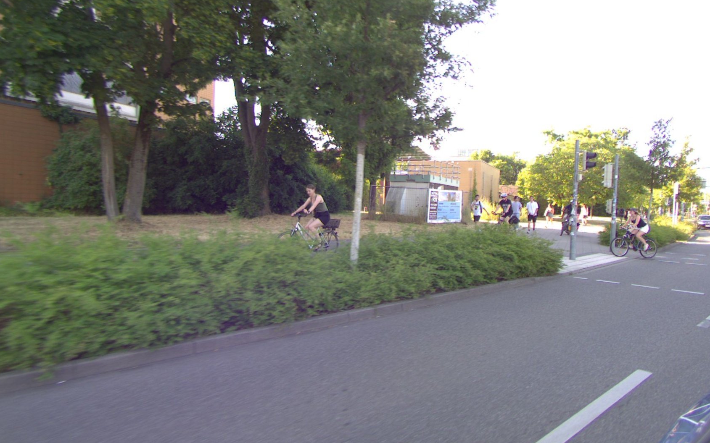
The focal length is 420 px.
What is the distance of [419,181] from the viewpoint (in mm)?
23353

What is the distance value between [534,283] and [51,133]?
21.6 metres

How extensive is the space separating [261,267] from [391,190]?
19.3m

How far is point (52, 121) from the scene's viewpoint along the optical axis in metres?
19.5

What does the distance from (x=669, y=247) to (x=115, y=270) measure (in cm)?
2008

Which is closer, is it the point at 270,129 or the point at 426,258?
the point at 426,258

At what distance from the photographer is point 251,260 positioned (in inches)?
203

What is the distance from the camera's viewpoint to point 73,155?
1847 cm

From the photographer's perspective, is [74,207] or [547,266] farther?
[74,207]

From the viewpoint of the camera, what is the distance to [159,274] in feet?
14.4

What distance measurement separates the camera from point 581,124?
5176cm

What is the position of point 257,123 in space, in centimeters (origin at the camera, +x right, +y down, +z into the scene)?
(-421, -408, 1796)

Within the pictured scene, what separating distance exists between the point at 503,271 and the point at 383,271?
2.97 meters

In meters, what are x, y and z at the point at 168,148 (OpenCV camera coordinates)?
(-10.17, -3.87, 22.76)

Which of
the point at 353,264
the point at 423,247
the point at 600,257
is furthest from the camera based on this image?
the point at 600,257

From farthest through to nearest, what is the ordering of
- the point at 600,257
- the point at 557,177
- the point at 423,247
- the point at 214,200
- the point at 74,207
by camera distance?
the point at 557,177 > the point at 214,200 > the point at 74,207 > the point at 600,257 > the point at 423,247

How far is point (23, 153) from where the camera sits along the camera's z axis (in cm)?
1865

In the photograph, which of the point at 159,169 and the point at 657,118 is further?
the point at 159,169

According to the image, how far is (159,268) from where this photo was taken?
14.5ft

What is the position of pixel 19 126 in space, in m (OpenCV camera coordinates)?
(-14.82, -4.05, 18.45)

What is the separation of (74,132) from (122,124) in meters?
2.47

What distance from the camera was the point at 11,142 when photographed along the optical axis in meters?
18.2

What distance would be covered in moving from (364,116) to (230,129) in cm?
1780
